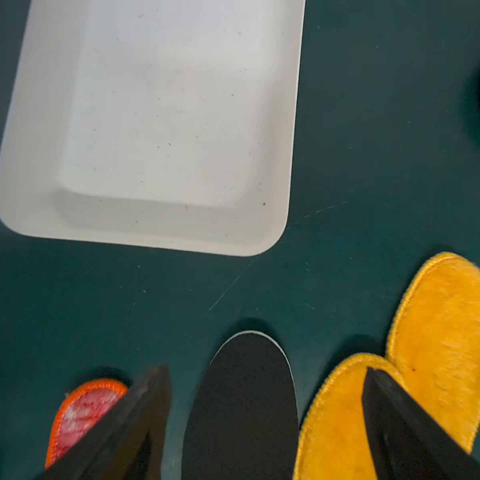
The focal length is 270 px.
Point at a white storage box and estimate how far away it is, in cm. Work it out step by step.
Position in the image: (145, 124)
Edge pixels: (9, 107), (294, 130)
Size in pixels = √((294 − 9)² + (130 − 107)²) = 286 px
True size ≈ 23.5 cm
Depth = focal length × true size / size in pixels = 270 × 23.5 / 286 = 22.2 cm
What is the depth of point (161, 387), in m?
0.090
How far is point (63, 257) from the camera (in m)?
0.206
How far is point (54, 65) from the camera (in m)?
0.224
